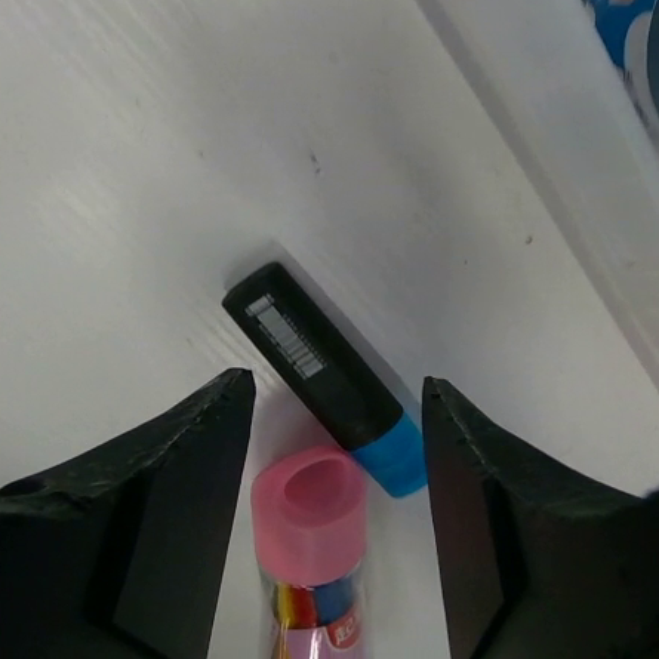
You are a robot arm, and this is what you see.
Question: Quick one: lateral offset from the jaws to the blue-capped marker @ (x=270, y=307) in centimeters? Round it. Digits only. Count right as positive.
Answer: -2

